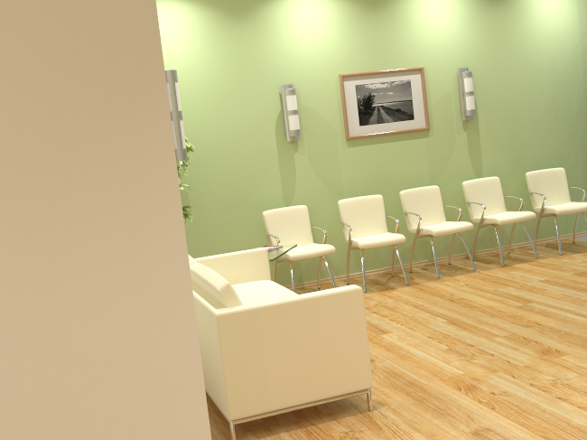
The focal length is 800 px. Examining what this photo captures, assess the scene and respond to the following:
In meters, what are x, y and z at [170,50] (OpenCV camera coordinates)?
(-1.21, -1.66, 7.82)

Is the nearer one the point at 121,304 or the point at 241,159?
the point at 121,304

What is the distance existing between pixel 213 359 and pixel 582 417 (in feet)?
6.72

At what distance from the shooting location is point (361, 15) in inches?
331

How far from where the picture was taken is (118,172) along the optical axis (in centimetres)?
374

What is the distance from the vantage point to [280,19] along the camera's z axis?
814 centimetres

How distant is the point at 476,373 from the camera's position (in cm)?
516

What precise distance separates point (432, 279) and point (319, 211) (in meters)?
1.37

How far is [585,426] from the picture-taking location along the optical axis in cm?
414

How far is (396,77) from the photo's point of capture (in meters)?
8.60

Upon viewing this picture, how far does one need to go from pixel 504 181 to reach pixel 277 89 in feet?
9.45

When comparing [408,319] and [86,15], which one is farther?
[408,319]

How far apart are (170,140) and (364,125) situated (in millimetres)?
4940

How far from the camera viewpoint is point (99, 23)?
3662 millimetres

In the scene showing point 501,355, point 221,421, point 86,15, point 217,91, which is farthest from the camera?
point 217,91

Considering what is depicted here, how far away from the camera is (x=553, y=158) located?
366 inches

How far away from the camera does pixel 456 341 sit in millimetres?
5907

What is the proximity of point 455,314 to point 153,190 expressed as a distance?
3.60 m

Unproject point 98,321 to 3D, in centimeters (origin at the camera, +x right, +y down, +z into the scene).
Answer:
(-90, 47, 377)

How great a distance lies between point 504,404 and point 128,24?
291 cm

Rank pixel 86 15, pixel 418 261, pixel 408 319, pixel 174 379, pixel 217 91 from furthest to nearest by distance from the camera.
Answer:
pixel 418 261 → pixel 217 91 → pixel 408 319 → pixel 174 379 → pixel 86 15

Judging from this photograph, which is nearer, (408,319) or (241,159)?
(408,319)

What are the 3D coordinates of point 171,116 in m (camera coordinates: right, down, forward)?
(-0.64, -0.55, 4.22)
